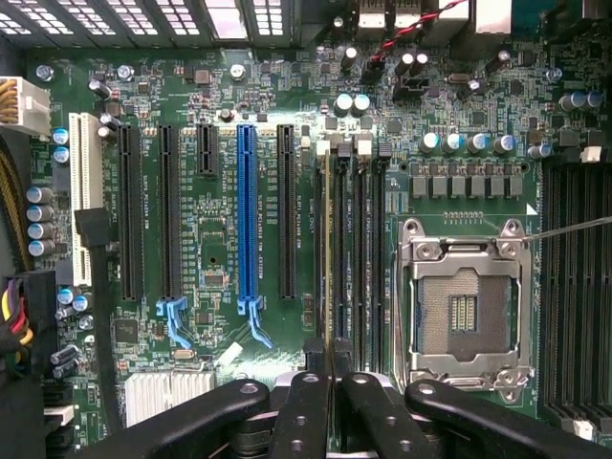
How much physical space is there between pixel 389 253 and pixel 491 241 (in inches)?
2.20

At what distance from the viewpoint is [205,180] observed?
0.661 ft

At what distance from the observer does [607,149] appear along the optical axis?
0.19 metres

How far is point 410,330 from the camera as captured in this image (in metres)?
0.20

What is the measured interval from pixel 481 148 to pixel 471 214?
3.5 centimetres

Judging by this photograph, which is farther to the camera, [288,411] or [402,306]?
[402,306]

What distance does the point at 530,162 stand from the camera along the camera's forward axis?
0.21 metres

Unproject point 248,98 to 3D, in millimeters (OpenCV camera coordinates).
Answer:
(-30, -73, 200)

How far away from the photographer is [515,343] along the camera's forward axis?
206 mm

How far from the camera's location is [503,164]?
0.674 feet

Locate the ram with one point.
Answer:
[327,250]

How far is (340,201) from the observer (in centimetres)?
20.1

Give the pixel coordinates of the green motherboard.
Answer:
[221,243]

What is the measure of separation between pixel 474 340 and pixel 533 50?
163 mm

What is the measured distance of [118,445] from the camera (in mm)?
75

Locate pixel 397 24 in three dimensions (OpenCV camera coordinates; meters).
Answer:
(0.046, -0.105, 0.186)

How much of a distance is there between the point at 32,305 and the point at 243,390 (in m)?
0.14

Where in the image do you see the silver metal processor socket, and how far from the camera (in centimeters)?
[463, 310], 20.5 centimeters

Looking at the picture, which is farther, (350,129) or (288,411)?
(350,129)
